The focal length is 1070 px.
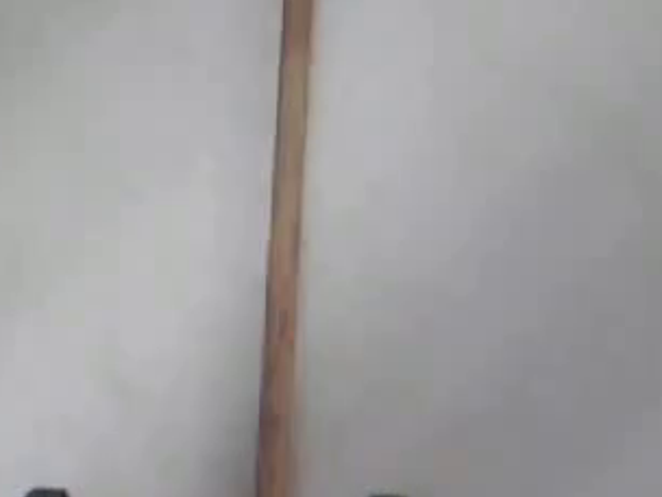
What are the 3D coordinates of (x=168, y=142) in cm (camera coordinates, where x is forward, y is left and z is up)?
(21.7, 3.3, 2.2)

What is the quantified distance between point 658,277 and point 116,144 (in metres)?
0.11

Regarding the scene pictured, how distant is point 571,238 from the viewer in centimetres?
21.8

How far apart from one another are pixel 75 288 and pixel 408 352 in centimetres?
6.8

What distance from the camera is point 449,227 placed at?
217mm

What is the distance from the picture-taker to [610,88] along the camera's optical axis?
21.9 cm

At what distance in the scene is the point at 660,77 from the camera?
220 millimetres

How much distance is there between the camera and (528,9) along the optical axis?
220 millimetres

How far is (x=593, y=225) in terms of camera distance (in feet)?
0.71

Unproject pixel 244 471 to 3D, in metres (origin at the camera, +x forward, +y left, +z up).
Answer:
(0.214, 0.017, -0.045)

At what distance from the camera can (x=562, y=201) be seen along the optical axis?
0.22 m

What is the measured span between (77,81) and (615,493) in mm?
134

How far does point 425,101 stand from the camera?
21.9cm

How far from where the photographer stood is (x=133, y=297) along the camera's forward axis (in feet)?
0.71

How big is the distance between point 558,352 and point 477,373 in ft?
0.05

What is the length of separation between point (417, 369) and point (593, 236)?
42 mm

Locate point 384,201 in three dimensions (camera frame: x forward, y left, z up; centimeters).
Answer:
(21.8, -1.0, 0.9)

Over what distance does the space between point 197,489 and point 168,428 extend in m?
0.01
